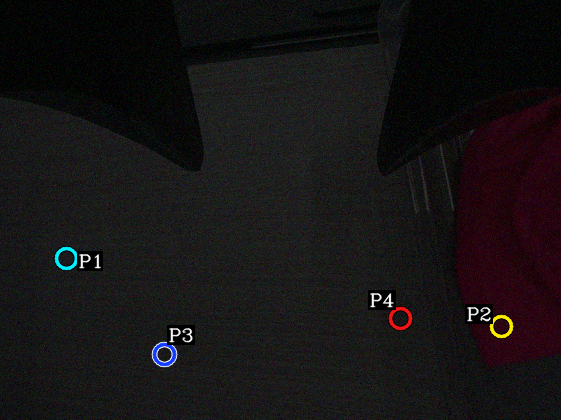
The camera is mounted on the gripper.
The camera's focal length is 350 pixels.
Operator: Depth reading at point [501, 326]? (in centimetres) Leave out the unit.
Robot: 28
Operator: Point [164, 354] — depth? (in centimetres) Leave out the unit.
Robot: 37
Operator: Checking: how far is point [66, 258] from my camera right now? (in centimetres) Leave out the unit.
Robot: 40
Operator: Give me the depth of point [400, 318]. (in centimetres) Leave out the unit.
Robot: 31
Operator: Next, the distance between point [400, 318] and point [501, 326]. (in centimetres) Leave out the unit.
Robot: 8
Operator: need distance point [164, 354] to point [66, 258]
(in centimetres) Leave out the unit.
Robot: 17
